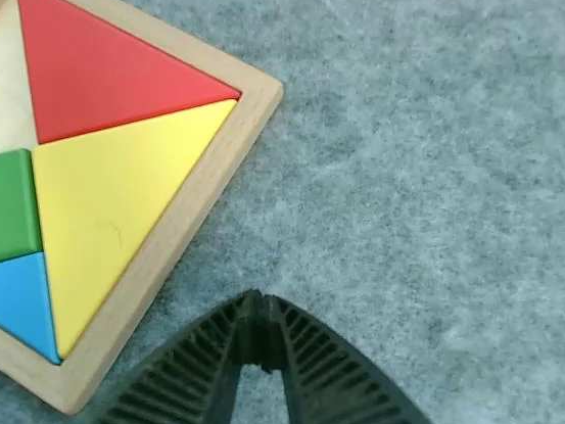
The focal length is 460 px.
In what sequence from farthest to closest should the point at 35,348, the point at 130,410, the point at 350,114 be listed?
1. the point at 350,114
2. the point at 35,348
3. the point at 130,410

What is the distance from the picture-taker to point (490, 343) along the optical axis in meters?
0.14

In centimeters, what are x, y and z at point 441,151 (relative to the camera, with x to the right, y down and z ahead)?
(5.4, -2.0, 15.5)

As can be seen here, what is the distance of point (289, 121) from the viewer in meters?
0.16

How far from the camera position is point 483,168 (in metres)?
0.15

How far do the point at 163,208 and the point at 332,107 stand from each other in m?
0.07

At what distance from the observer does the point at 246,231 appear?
5.92 inches

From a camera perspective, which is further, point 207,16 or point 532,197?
point 207,16

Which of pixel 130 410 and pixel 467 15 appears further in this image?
pixel 467 15

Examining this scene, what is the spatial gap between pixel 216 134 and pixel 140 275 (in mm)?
50

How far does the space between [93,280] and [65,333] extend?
0.02m

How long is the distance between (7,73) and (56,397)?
0.11 metres

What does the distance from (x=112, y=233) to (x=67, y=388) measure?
0.150 ft

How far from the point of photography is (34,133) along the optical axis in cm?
15.9

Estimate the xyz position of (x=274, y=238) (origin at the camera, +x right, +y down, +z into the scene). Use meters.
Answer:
(-0.003, 0.009, 0.149)

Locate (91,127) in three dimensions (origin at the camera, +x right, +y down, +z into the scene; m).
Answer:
(-0.062, -0.028, 0.153)

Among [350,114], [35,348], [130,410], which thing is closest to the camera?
[130,410]

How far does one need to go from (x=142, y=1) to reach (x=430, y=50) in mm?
108

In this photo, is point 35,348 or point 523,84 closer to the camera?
point 35,348

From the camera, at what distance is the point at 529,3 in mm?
167

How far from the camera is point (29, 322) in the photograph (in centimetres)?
13.7

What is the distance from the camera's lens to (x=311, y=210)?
0.496ft

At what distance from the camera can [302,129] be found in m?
0.16
